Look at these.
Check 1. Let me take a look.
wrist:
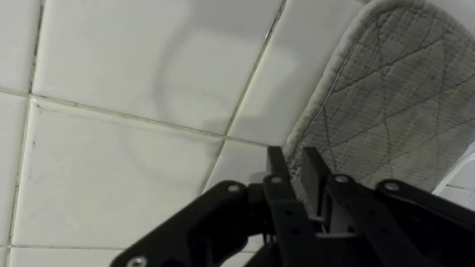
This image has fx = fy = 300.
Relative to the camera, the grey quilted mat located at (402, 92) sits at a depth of 8.7 inches.
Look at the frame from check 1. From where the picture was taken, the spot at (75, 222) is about 8.2 inches away.
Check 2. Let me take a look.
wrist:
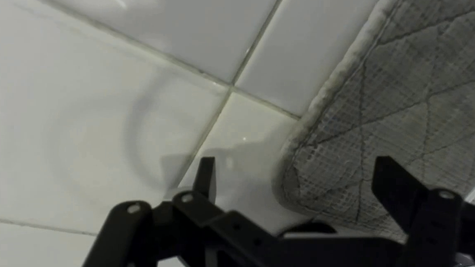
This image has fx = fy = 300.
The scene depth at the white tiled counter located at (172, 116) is 5.9 inches.
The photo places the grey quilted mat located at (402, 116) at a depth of 7.3 inches.
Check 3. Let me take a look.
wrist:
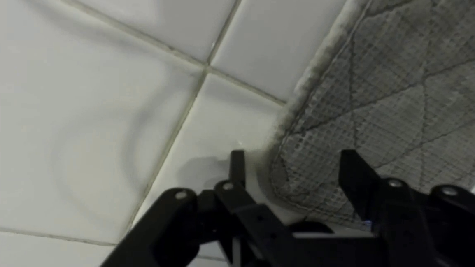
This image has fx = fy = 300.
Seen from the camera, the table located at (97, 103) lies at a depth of 5.2 inches.
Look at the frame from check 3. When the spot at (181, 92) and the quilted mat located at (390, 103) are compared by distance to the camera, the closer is the spot at (181, 92).
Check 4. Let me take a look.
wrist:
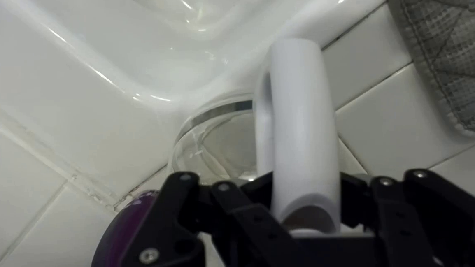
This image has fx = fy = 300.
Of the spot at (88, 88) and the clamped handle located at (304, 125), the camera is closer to the clamped handle located at (304, 125).
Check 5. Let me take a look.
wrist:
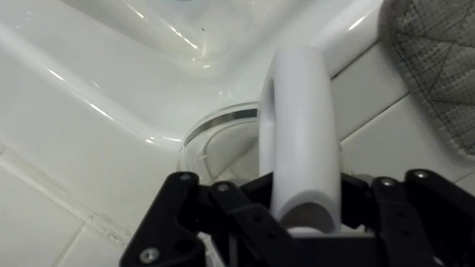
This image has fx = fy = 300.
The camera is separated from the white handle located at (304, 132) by 5.5 inches.
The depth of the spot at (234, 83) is 15.7 inches.
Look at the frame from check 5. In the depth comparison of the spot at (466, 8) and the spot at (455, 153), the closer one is the spot at (466, 8).
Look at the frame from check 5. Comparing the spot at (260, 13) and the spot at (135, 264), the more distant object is the spot at (260, 13).
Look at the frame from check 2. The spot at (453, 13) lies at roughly 6.3 inches from the camera.
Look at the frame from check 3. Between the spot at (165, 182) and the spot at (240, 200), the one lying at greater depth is the spot at (165, 182).
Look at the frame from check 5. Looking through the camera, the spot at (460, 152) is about 10.7 inches away.
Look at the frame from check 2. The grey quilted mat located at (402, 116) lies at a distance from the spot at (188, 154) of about 5.2 inches.
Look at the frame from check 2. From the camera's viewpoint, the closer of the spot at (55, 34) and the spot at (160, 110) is the spot at (55, 34).
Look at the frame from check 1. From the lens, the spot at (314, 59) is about 7.5 inches away.
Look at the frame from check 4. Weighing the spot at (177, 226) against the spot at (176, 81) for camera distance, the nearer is the spot at (177, 226).
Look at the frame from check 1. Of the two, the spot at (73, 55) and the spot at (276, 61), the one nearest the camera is the spot at (73, 55).
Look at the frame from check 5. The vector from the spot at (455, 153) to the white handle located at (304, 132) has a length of 8.9 inches.
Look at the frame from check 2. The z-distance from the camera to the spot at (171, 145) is 6.2 inches.
